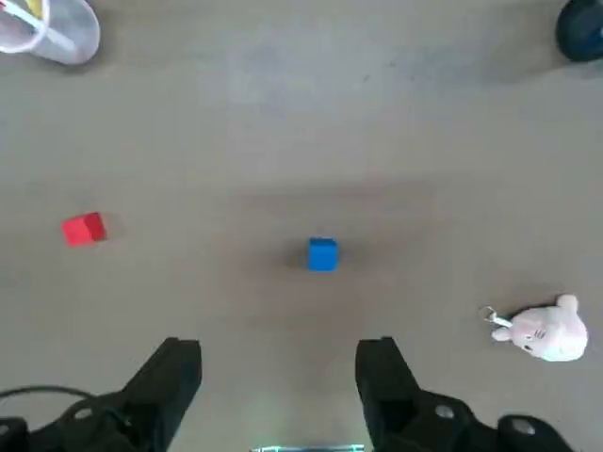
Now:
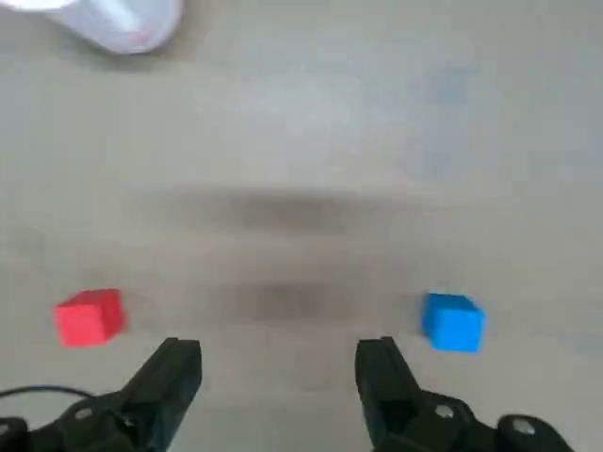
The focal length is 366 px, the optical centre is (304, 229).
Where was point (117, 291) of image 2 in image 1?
[98, 213]
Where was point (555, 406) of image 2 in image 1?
[387, 256]
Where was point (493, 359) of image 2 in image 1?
[339, 229]
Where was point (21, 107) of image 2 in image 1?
[21, 106]
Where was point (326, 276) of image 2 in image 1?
[222, 187]
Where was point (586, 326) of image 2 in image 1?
[395, 199]
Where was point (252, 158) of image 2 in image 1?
[162, 118]
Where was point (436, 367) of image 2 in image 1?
[304, 239]
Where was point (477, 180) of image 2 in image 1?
[302, 112]
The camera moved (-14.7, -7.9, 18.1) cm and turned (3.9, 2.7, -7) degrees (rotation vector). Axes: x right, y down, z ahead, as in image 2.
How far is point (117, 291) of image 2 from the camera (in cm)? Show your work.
Same point in image 1: (98, 213)
Lens distortion: small
With the camera's turn undone = (98, 213) rotated by (-3.9, -2.7, 7) degrees = (77, 211)
Shift in y = 211 - 291 = -80 px
Pixels from centre = 211 - 229 = -18 px
Depth = (focal length · move down - pixels from centre · move ahead) / shift = (366 · (-7.9) - (-18) · 18.1) / (-80) = (-2891.4 - (-325.8)) / (-80) = -2565.6 / (-80) = 32.1 cm
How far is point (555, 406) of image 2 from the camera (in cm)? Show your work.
Same point in image 1: (387, 256)
Lens distortion: small
With the camera's turn undone = (387, 256) rotated by (-3.9, -2.7, 7) degrees = (364, 290)
Shift in x = 364 - 555 = -191 px
Pixels from centre = 364 - 304 = 60 px
Depth = (focal length · move right - pixels from centre · move ahead) / shift = (366 · (-14.7) - 60 · 18.1) / (-191) = (-5380.2 - 1086) / (-191) = -6466.2 / (-191) = 33.9 cm
